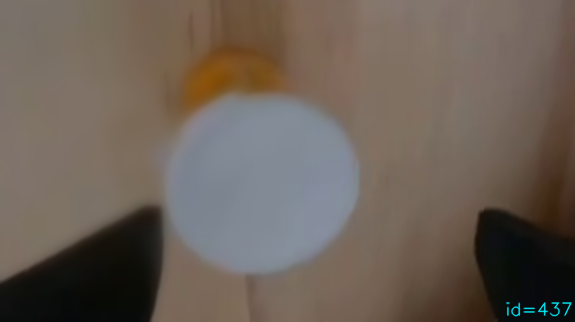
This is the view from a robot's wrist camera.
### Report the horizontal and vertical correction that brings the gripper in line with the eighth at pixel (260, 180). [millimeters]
left by 15, up by 9

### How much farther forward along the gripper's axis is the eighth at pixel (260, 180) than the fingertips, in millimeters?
9

